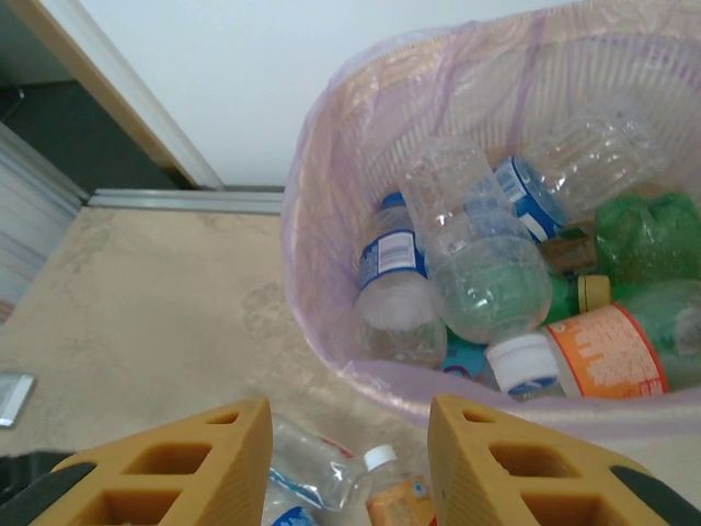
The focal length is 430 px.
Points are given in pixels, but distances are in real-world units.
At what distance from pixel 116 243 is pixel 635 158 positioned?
0.76m

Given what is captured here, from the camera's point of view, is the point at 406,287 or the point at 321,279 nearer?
the point at 321,279

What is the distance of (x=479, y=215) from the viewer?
245mm

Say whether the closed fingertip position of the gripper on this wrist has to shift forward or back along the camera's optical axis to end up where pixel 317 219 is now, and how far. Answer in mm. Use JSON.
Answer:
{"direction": "forward", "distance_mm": 148}

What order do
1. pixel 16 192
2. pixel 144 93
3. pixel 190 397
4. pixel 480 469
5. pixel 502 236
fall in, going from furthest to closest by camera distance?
1. pixel 16 192
2. pixel 144 93
3. pixel 190 397
4. pixel 502 236
5. pixel 480 469

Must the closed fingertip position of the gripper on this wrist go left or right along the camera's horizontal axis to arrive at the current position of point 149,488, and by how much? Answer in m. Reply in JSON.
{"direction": "left", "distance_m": 0.028}

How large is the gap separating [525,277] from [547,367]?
0.05 metres

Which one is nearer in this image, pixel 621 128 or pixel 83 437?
pixel 621 128

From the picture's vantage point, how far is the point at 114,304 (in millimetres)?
674

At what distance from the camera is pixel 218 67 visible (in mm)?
582

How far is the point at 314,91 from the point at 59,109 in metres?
3.09

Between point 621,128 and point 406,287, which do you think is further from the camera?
point 621,128

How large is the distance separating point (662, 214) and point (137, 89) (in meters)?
0.70

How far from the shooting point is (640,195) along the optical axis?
0.29 m

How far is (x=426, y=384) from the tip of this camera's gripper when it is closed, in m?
0.09

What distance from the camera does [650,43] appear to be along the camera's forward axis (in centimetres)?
25.6

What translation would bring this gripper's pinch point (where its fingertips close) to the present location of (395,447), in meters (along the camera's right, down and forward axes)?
(0.049, 0.160, 0.351)

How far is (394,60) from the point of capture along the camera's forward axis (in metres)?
0.29

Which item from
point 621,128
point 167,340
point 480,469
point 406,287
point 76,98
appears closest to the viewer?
point 480,469

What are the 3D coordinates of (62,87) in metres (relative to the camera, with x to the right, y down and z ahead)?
(-2.027, -1.231, 3.040)

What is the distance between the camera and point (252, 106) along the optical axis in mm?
629

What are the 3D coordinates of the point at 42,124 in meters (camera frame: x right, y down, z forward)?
(-2.019, -0.897, 2.822)

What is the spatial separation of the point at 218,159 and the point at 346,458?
568mm

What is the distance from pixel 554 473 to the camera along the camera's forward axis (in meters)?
0.07

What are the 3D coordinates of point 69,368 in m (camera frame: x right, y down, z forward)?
(-0.411, 0.160, 0.631)

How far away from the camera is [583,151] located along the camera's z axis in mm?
296

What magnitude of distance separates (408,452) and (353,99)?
0.34m
